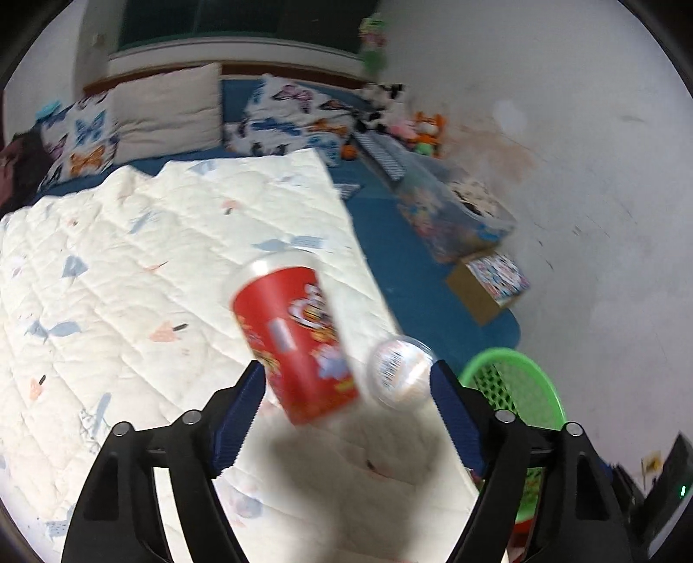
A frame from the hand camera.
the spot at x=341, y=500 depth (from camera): 16.3 cm
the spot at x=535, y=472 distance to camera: 28.3 cm
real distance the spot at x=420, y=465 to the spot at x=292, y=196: 38.2 cm
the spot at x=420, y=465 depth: 19.6 cm
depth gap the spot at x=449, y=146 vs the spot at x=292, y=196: 69.2 cm
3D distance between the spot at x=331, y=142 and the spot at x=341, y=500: 141.1 cm
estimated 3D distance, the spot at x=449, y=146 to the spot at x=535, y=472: 129.6 cm
